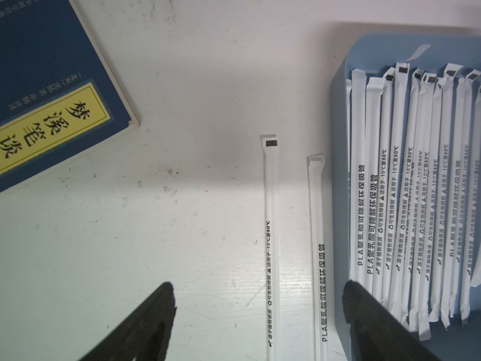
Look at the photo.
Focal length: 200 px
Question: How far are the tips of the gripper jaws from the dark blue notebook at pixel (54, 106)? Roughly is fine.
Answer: Around 20 centimeters to the dark blue notebook at pixel (54, 106).

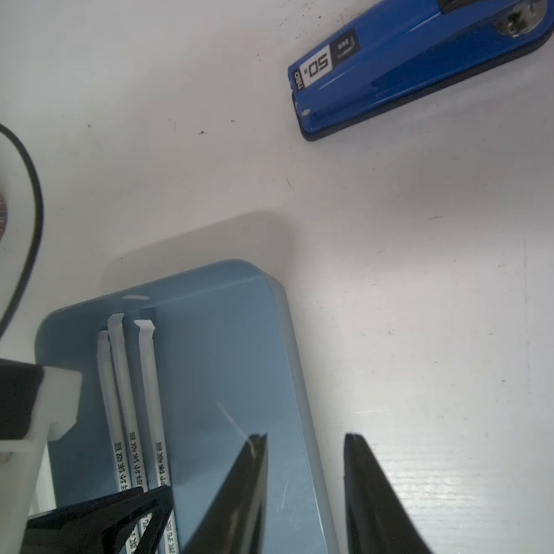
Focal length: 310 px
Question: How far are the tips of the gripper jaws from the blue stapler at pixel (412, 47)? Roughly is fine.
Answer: Around 19 centimeters to the blue stapler at pixel (412, 47).

